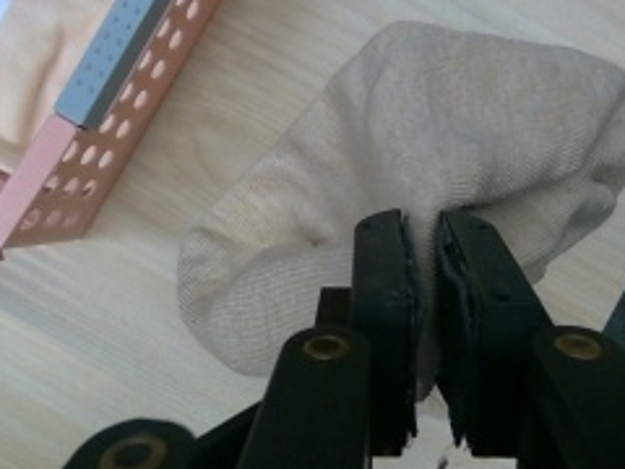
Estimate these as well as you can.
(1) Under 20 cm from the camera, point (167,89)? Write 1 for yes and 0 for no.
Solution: 0
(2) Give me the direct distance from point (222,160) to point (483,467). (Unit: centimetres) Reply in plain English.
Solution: The 3D distance between point (222,160) and point (483,467) comes to 19 cm.
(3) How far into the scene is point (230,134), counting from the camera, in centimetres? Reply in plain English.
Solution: From the lens, point (230,134) is about 27 cm away.
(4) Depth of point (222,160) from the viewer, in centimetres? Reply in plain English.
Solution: From the lens, point (222,160) is about 27 cm away.
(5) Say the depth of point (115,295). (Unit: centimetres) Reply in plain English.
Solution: The range from the camera to point (115,295) is 28 cm.
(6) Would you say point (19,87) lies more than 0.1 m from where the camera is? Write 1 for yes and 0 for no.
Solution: 1
